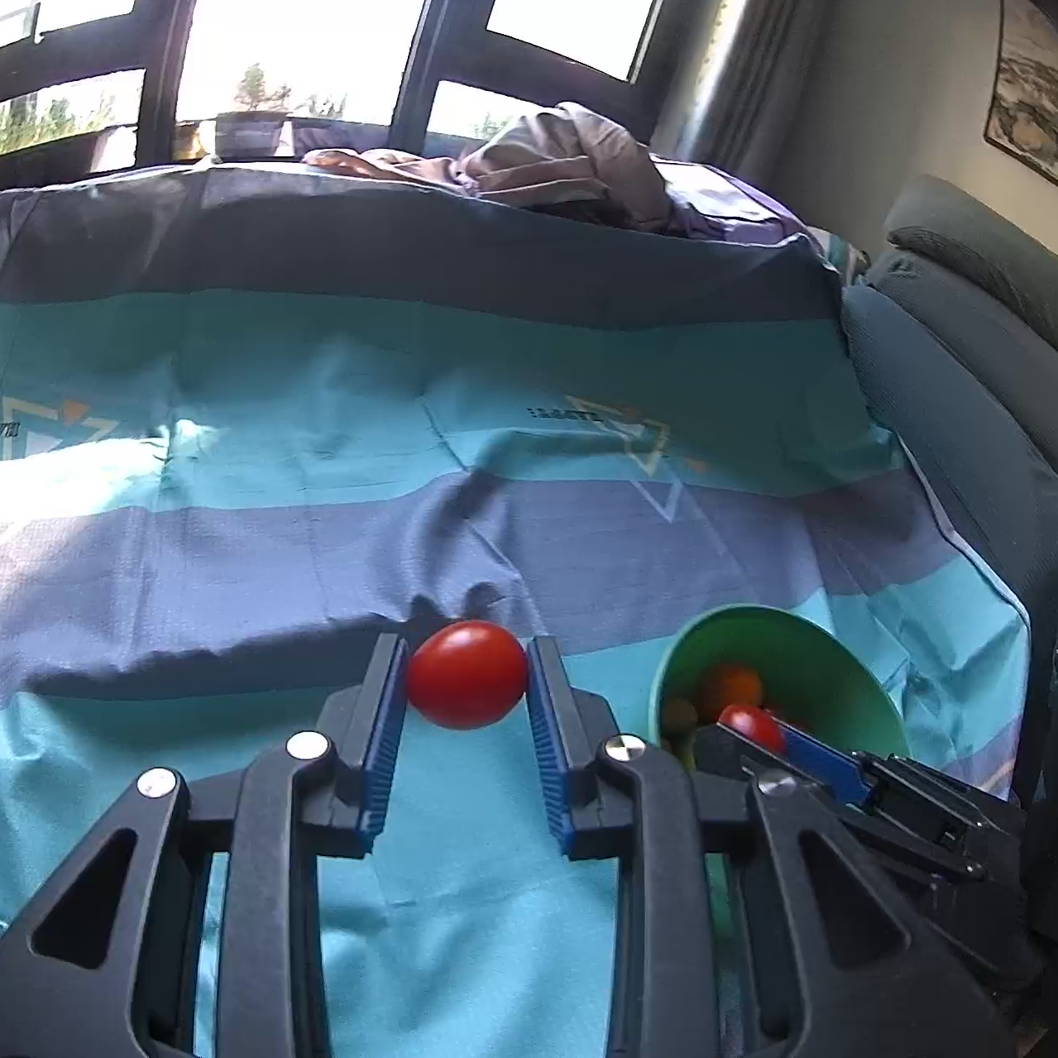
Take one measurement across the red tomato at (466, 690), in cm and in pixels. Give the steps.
True size: about 2.6 cm
Edge pixels: (466, 620), (466, 730)
Size in the image = 730 - 620 = 110 px
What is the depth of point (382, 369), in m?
0.471
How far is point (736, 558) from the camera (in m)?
0.425
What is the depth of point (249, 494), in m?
0.345
